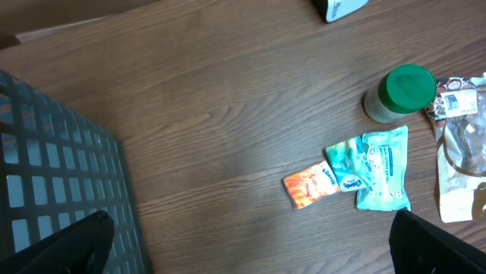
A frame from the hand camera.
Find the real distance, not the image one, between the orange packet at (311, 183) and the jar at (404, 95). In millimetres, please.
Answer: about 176 millimeters
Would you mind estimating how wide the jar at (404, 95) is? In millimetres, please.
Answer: about 63 millimeters
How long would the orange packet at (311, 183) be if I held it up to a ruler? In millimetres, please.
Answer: about 74 millimeters
